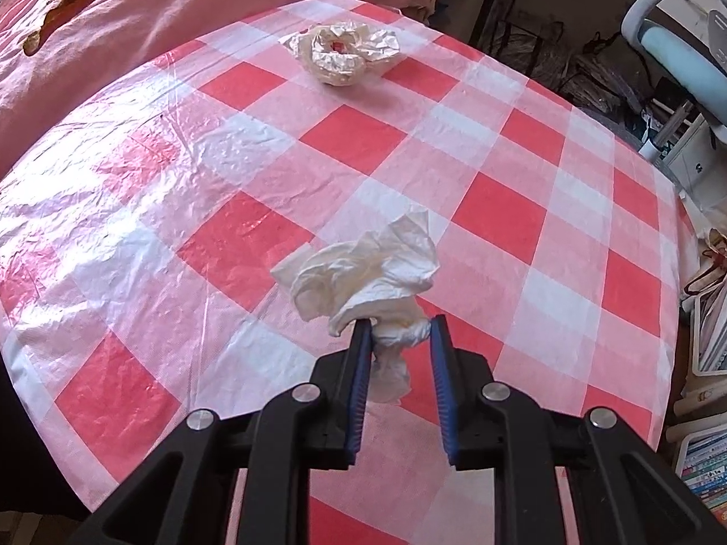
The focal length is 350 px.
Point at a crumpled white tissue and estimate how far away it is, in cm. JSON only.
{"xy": [367, 282], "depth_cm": 11.5}
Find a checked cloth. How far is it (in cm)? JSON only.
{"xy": [343, 156], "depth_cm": 21.5}
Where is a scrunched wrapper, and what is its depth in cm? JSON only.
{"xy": [343, 52], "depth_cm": 25.6}
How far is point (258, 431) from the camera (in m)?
0.060
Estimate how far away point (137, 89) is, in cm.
21.1
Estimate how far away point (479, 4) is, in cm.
97.1
